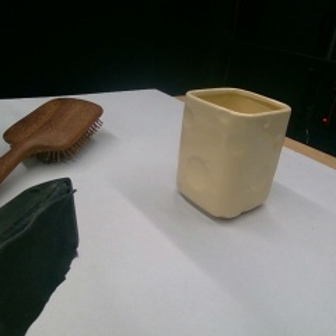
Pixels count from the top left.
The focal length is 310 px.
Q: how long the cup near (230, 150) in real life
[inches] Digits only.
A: 5.5
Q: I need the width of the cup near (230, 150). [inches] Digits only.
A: 3.9
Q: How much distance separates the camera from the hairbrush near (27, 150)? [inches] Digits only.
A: 12.7
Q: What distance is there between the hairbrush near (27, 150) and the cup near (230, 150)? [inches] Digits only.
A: 8.6
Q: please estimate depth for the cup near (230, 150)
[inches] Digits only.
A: 10.2
